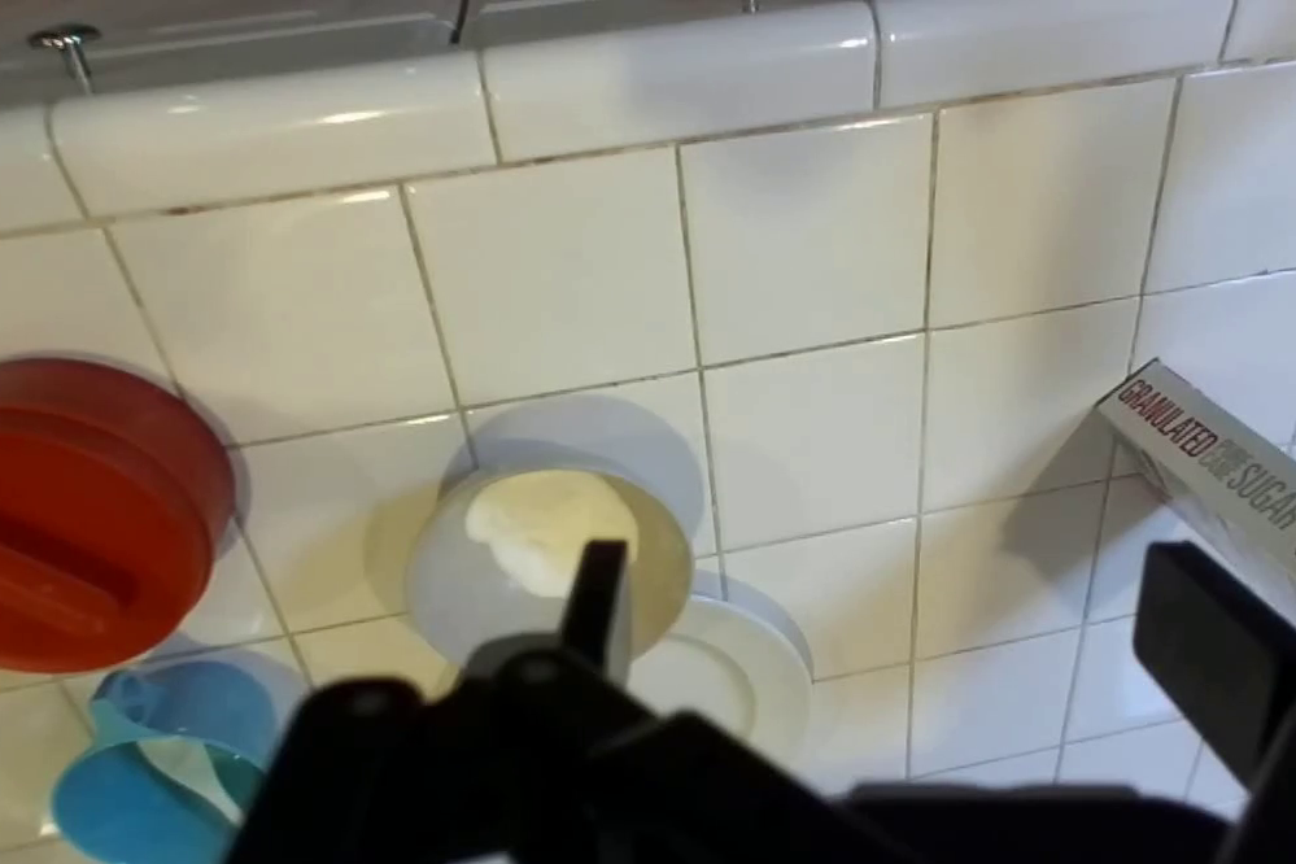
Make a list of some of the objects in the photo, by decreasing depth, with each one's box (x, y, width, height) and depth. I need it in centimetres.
- white plate: [628, 595, 184, 169]; 53.4 cm
- white bowl: [406, 467, 288, 200]; 44.6 cm

